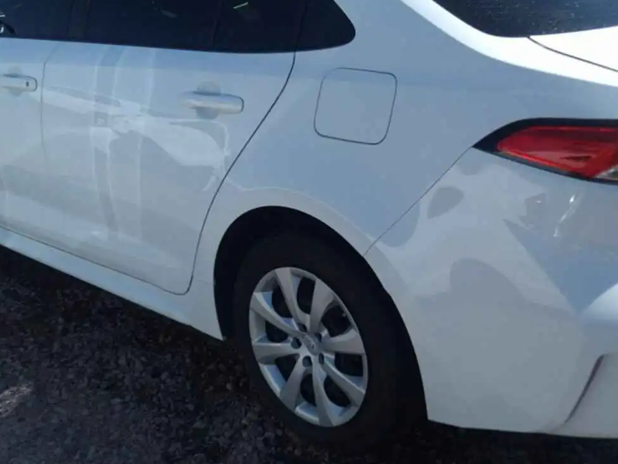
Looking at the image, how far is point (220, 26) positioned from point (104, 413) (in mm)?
1369

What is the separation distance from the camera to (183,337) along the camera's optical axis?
3664 mm

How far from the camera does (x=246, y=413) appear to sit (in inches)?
123

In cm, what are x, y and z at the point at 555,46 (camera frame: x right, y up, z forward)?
(62, 46, 225)

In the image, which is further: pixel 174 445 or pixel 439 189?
pixel 174 445

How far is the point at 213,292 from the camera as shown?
2993mm

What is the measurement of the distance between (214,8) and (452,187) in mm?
1134

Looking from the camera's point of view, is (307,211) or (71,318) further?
(71,318)

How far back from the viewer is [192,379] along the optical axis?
11.0 ft

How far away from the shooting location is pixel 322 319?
2695 millimetres

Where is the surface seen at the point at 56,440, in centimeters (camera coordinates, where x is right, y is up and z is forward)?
(-83, -69, 306)

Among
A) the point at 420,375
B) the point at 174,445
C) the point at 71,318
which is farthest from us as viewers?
the point at 71,318

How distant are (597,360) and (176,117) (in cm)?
152

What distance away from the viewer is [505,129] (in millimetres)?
2164

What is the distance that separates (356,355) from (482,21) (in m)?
1.01

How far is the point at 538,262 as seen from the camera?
2.13m

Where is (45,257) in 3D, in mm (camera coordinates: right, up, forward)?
(-1034, -101, 3693)

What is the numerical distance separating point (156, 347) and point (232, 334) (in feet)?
2.19

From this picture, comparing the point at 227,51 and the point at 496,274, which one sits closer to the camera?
the point at 496,274

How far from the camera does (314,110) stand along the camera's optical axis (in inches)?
100

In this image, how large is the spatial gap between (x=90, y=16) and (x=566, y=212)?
2007 mm

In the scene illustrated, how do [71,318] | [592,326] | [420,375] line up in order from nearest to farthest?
[592,326], [420,375], [71,318]

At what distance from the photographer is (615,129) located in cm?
204
